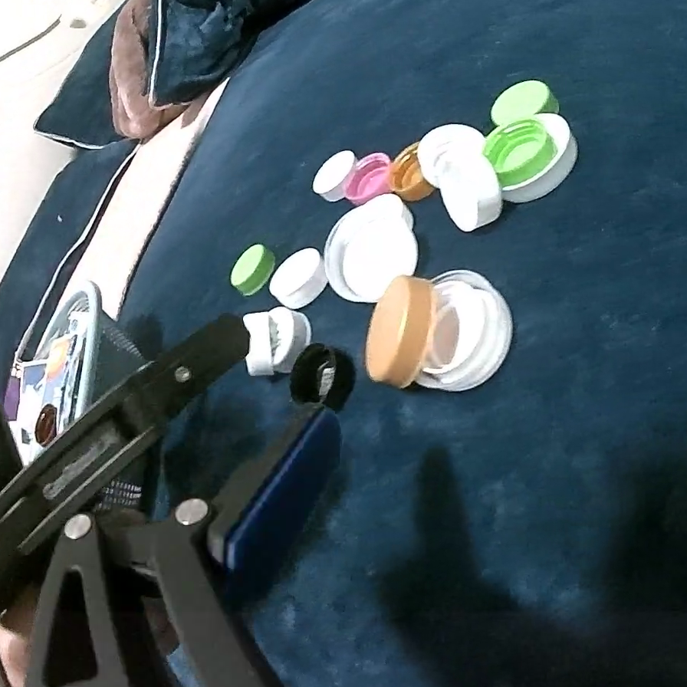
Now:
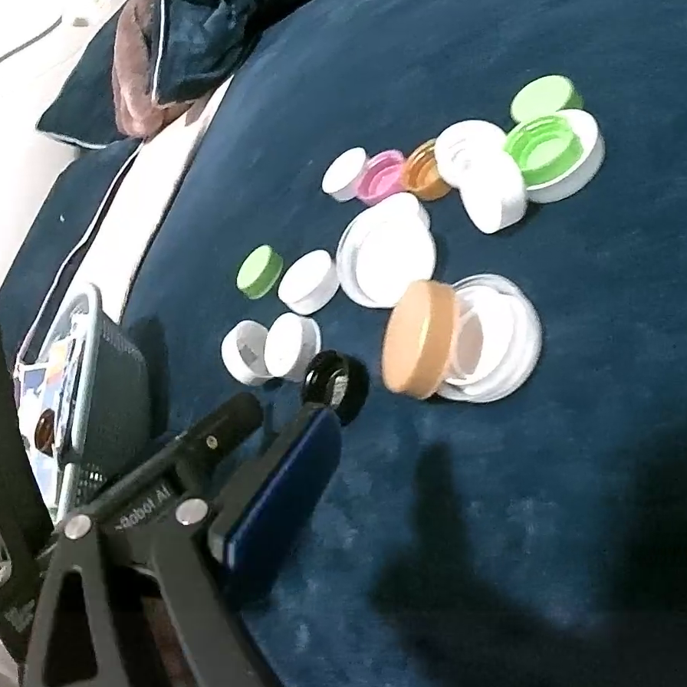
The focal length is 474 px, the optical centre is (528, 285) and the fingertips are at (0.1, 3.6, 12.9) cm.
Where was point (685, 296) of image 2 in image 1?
[654, 288]
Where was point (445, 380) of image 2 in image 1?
[423, 369]
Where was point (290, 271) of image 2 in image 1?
[281, 268]
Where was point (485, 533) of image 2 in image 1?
[460, 513]
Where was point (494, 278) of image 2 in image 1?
[469, 274]
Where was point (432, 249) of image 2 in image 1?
[414, 247]
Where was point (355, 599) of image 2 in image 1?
[339, 579]
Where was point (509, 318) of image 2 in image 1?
[481, 312]
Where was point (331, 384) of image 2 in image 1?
[319, 375]
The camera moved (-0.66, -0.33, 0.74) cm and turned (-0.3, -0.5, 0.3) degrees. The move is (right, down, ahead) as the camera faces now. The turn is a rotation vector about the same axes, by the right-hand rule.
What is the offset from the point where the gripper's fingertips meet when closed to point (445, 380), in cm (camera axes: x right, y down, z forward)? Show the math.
Match in image 1: (423, 369)
Lens distortion: too large to triangulate
Estimated depth ≈ 14.2 cm
Right of the camera = (x − centre x) × depth ÷ focal length = (445 − 528) × 14.2 ÷ 474 = -2.5 cm
Down from the camera = (y − centre y) × depth ÷ focal length = (380 − 285) × 14.2 ÷ 474 = 2.8 cm
Offset = (right, down, depth) − fingertips = (-2.5, 2.8, 14.2) − (0.1, 3.6, 12.9) = (-2.6, -0.8, 1.3) cm
Between the fingers? maybe
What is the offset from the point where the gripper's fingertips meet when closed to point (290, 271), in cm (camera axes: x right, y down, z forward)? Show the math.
Match in image 1: (281, 268)
Lens distortion: too large to triangulate
Estimated depth ≈ 21.0 cm
Right of the camera ≈ -11.6 cm
Down from the camera ≈ -0.7 cm
Offset = (right, down, depth) − fingertips = (-11.6, -0.7, 21.0) − (0.1, 3.6, 12.9) = (-11.7, -4.3, 8.1) cm
Between the fingers? no
